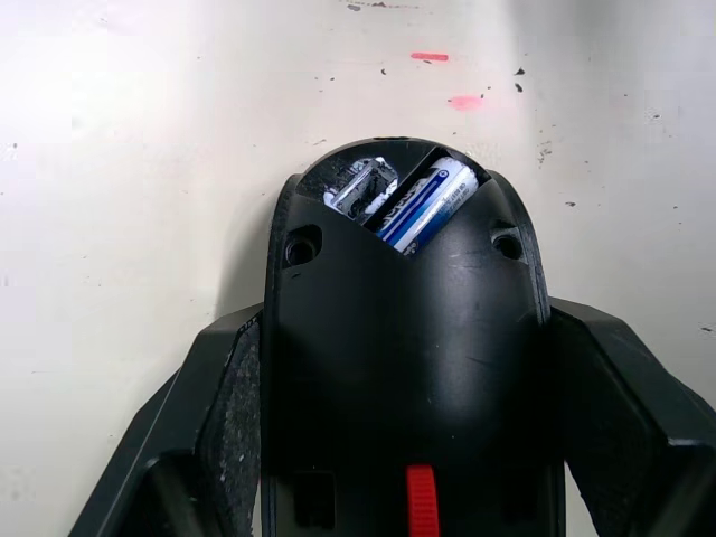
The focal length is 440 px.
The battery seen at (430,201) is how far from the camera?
9.2cm.
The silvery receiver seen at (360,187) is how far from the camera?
9.6cm.
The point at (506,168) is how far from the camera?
12.1cm.
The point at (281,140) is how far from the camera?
12.5cm.
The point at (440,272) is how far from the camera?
8.4cm.
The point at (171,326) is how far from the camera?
10.7cm.
